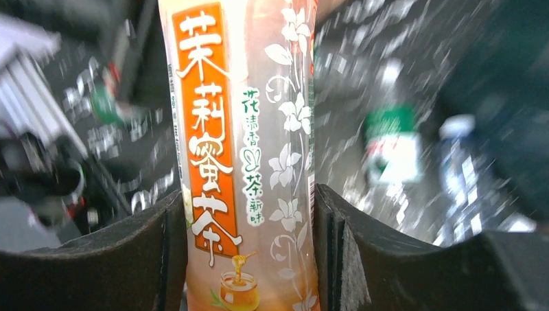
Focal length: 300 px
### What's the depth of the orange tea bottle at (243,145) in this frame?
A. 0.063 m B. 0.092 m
B

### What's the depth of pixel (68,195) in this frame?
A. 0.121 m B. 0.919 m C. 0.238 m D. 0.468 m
D

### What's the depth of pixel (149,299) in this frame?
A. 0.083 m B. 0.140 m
A

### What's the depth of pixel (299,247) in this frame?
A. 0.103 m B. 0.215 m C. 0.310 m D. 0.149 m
A

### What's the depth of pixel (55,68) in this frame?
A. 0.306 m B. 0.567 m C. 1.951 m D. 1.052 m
B

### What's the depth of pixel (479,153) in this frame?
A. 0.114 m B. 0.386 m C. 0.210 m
B

